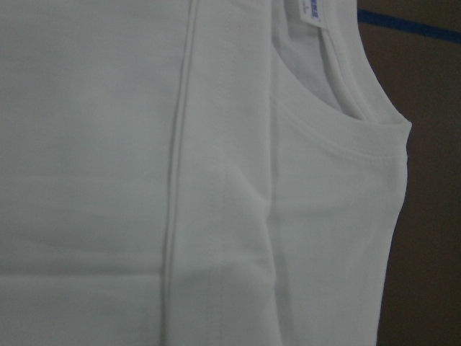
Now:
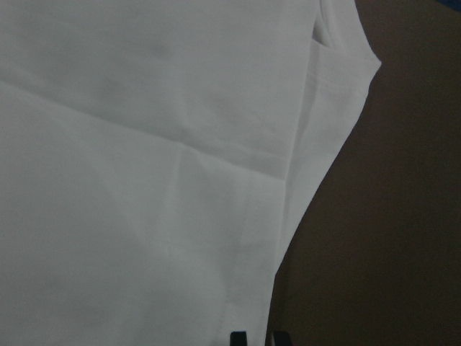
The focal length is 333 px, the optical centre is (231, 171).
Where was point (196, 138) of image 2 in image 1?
[276, 263]
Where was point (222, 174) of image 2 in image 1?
[309, 290]
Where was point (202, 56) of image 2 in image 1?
[258, 173]
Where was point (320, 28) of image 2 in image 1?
[350, 102]
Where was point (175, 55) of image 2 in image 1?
[232, 182]
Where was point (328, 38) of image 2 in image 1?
[358, 109]
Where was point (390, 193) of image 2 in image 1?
[440, 242]
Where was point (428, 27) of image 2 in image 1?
[429, 65]
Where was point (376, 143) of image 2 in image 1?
[419, 199]
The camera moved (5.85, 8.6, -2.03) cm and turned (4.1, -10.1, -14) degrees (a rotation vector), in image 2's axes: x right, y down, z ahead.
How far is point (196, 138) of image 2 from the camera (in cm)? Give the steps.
In image 1: (276, 263)
Lens distortion: small
Corrected for the turn = (276, 263) rotated by (-4.1, 10.1, 14) degrees = (311, 309)
Disparity in y = 309 - 138 = 171 px
Pixels from centre = 309 - 171 = 138 px
Depth = (focal length × move down - pixels from centre × move ahead) / disparity = (333 × 8.6 - 138 × (-2.03)) / 171 = (2863.8 - (-280.14)) / 171 = 3143.94 / 171 = 18.4 cm
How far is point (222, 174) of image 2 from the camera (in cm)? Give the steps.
In image 1: (309, 290)
Lens distortion: small
Corrected for the turn = (309, 290) rotated by (-4.1, 10.1, 14) degrees = (339, 349)
Disparity in y = 349 - 174 = 175 px
Pixels from centre = 349 - 171 = 178 px
Depth = (focal length × move down - pixels from centre × move ahead) / disparity = (333 × 8.6 - 178 × (-2.03)) / 175 = (2863.8 - (-361.34)) / 175 = 3225.14 / 175 = 18.4 cm
